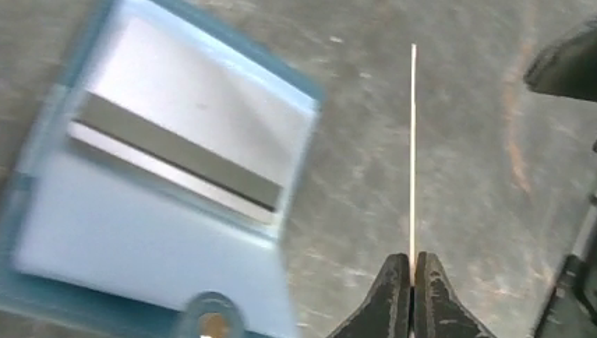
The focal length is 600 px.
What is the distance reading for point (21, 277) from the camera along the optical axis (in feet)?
0.588

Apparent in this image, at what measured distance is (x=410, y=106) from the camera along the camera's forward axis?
343mm

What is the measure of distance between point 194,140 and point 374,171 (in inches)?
4.05

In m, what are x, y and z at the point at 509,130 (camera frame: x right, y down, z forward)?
(0.142, -0.026, 0.389)

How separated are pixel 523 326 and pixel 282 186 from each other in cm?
19.3

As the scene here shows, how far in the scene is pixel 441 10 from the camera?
0.374 meters

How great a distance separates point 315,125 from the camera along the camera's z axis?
30.4 centimetres

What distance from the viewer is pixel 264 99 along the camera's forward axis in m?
0.277

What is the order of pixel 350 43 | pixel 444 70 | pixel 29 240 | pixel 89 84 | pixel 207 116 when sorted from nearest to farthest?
1. pixel 29 240
2. pixel 89 84
3. pixel 207 116
4. pixel 350 43
5. pixel 444 70

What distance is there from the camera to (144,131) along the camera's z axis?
24.7 centimetres

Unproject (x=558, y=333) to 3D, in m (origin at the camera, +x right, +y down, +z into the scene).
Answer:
(0.173, 0.110, 0.375)

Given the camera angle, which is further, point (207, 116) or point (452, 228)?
point (452, 228)

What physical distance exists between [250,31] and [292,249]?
0.104 metres

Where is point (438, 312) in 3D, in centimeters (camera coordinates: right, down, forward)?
(2.4, 2.4, 9.8)

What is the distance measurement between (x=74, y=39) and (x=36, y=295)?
111mm

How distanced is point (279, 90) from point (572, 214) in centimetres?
25.2

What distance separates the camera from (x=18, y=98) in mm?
237

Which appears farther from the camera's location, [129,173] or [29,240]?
[129,173]

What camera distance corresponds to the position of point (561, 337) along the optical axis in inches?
14.77

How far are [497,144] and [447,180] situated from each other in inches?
2.25

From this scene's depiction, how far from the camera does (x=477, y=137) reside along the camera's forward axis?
0.369 metres

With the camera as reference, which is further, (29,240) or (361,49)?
(361,49)

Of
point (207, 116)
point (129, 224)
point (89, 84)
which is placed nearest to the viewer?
point (129, 224)
